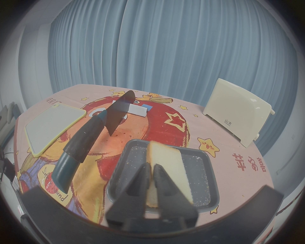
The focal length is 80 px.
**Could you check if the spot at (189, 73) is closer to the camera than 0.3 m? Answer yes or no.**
no

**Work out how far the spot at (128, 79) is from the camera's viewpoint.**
0.898 m

